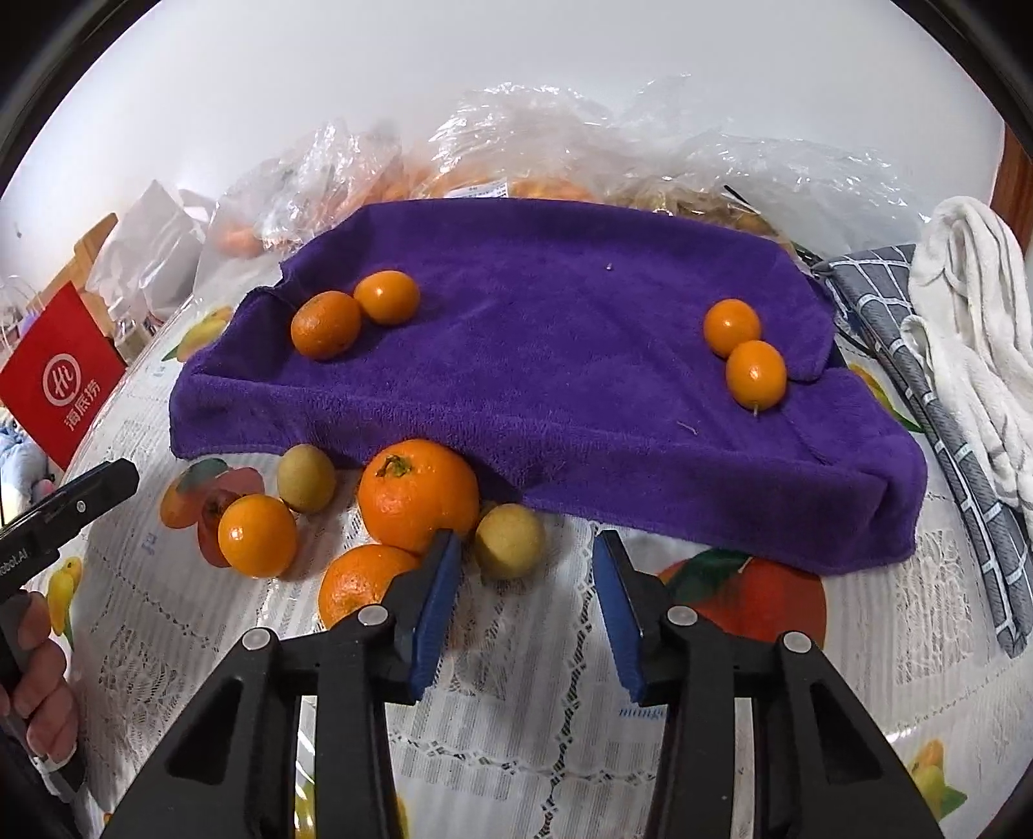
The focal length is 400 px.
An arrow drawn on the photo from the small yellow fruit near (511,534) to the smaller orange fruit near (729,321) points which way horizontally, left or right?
right
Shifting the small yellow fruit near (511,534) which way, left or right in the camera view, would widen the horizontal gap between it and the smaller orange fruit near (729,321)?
left
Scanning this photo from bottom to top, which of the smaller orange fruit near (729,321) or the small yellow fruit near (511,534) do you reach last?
the smaller orange fruit
